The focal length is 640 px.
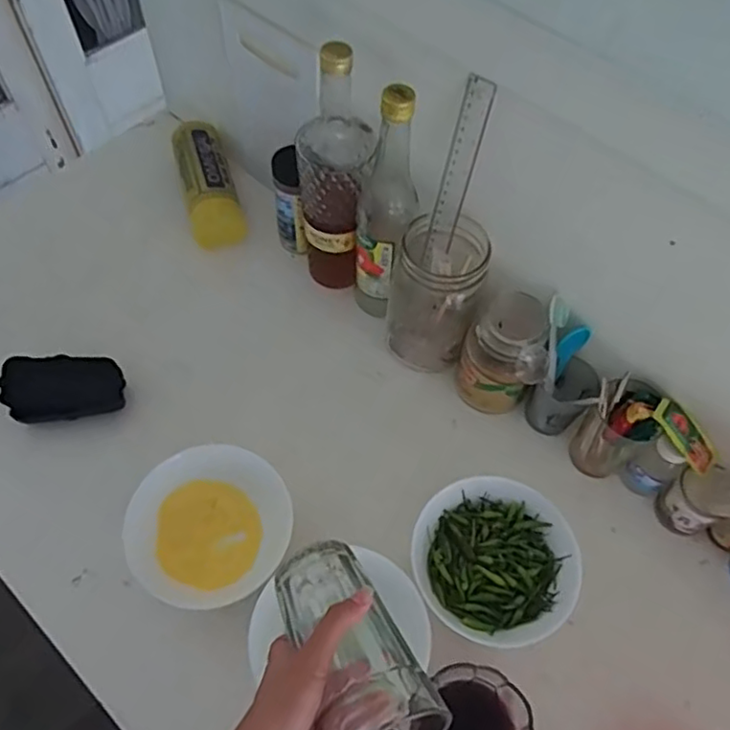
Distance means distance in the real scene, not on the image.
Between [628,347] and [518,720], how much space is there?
378mm

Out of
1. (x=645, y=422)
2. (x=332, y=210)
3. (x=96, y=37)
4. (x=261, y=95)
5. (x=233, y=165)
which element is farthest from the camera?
(x=96, y=37)

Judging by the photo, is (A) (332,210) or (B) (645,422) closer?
(B) (645,422)

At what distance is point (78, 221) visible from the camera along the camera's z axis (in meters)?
0.74

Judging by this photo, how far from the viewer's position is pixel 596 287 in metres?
0.66

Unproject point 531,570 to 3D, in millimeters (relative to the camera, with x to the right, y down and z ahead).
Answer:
(148, 183, 568)

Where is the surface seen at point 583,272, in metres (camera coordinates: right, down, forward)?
(0.221, -0.093, 0.646)

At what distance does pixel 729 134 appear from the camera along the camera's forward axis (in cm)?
55.9

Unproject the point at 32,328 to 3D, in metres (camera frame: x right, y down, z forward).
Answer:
(-0.377, -0.042, 0.721)

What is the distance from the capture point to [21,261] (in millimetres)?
727

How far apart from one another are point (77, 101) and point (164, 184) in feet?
3.49

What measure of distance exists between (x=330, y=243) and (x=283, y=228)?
9.6 centimetres

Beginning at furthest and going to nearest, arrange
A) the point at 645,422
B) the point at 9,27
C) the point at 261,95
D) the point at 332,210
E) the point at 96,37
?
the point at 96,37 → the point at 9,27 → the point at 261,95 → the point at 332,210 → the point at 645,422

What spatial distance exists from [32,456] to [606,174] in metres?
0.62

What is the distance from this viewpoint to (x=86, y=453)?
0.64 metres

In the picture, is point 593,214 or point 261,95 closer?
point 593,214

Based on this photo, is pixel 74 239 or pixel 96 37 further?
pixel 96 37

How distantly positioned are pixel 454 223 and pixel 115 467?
15.80 inches

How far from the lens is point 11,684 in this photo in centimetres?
128.7

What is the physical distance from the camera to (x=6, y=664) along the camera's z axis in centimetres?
129.2

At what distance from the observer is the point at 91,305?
754 mm

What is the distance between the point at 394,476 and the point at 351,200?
0.988 feet

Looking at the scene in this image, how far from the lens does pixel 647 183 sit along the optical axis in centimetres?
58.9
